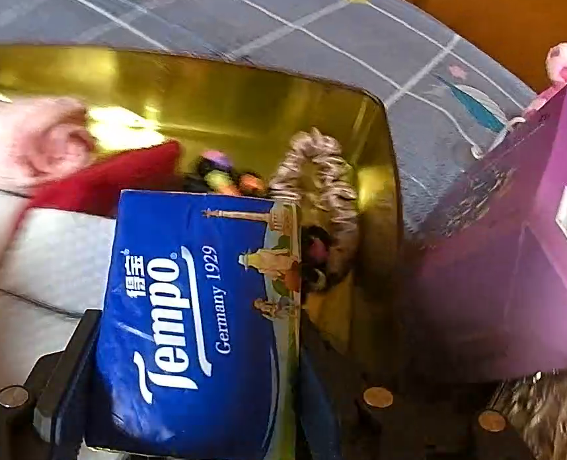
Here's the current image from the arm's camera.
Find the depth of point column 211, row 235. Looks like 11.1 centimeters.
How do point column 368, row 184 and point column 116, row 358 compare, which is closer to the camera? Looks like point column 116, row 358.
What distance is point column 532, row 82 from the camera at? The camera is 37.1 centimeters from point column 532, row 82.
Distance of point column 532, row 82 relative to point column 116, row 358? Roughly 47.0 centimeters in a straight line.
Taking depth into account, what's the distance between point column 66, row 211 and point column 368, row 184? Straight line: 13.8 centimeters.
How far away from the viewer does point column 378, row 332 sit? Its depth is about 14.9 centimeters.
